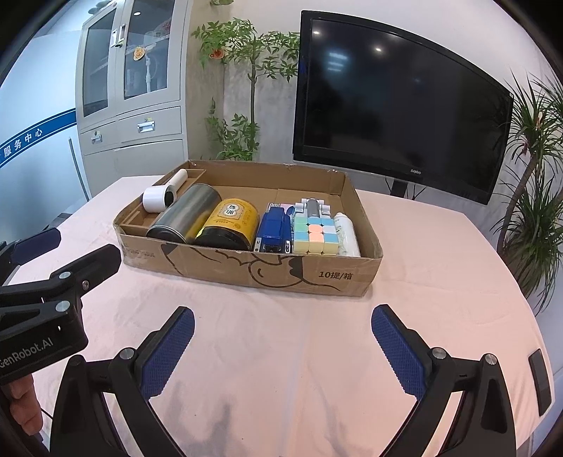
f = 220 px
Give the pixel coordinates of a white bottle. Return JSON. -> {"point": [347, 233]}
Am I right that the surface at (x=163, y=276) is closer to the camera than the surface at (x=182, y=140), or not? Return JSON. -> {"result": true}
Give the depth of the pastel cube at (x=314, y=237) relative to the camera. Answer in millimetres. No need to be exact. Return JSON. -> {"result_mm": 341}
